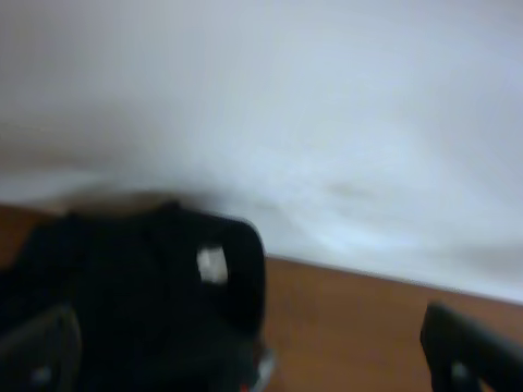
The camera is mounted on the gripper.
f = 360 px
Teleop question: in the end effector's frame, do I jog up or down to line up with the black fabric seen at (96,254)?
down
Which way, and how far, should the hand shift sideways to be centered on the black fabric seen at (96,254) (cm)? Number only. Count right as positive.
-16.1
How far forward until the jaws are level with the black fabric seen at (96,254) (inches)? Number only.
9.0
